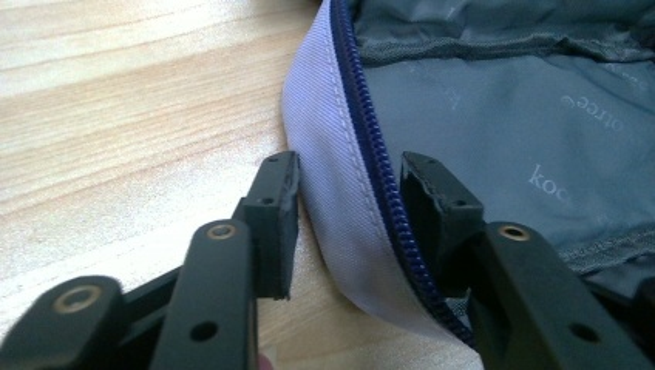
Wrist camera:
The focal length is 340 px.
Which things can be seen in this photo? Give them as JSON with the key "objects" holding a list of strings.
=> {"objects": ["black gripper fingers", "fabric bag or pouch", "zipper", "grey lining with printed lettering", "wood-grain surface"]}
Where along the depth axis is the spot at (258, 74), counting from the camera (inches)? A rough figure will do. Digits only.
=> 5
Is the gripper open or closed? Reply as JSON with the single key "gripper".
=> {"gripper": "open"}
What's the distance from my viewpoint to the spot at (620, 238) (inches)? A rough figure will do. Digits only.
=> 5
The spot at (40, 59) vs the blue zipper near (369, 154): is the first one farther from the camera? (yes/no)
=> yes
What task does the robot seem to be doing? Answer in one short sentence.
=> It seems to be grasping the edge of an open fabric bag or pouch.
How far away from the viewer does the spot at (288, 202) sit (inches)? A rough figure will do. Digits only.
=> 3
